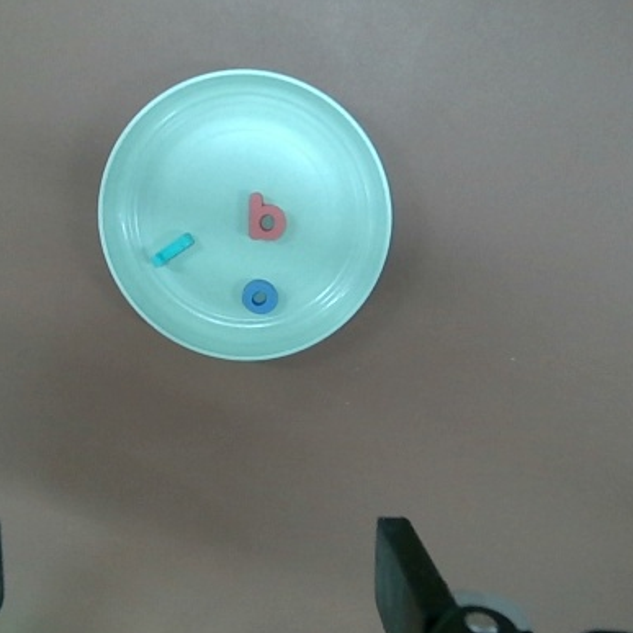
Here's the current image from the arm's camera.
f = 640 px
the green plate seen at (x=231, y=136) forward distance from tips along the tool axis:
0.279 m
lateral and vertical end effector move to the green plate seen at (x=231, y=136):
0.010 m to the right and 0.143 m up
